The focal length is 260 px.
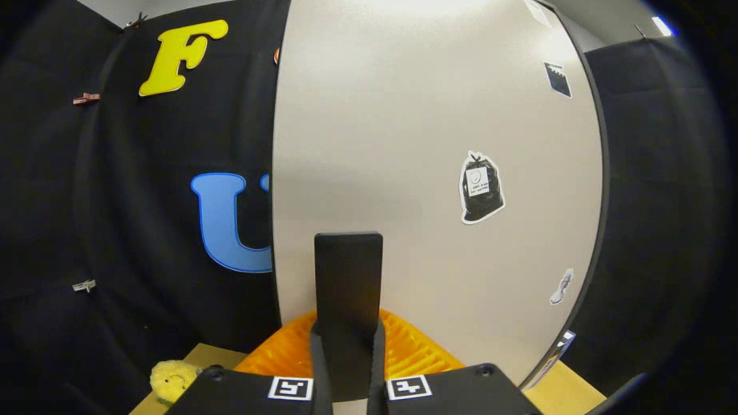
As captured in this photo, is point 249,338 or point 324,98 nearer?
point 324,98

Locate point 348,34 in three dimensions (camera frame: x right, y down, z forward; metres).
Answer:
(-0.013, -0.155, 0.164)

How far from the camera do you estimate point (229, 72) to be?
1.722 ft

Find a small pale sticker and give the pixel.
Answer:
(560, 288)

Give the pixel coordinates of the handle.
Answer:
(348, 272)

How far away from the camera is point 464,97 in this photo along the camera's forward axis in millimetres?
182

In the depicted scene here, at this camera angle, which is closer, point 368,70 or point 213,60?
point 368,70

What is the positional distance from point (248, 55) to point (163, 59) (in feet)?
0.953

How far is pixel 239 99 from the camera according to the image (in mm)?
541

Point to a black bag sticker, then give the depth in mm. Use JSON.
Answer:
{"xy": [481, 187], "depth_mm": 191}

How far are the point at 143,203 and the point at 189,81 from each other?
0.397m

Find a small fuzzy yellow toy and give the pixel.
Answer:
(173, 378)

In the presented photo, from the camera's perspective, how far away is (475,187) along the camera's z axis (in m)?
0.191

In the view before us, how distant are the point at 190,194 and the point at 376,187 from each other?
0.565 m

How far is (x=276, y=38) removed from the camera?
54.2 cm

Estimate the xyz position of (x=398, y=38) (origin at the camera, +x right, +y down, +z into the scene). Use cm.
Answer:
(2.7, -15.6, 16.9)

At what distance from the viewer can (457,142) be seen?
0.185 metres

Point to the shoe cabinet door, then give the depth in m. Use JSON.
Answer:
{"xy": [393, 100], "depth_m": 0.176}

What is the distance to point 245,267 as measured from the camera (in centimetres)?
58.1

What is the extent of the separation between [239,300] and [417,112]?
0.660 m

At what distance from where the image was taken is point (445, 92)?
180mm

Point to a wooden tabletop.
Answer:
(566, 392)
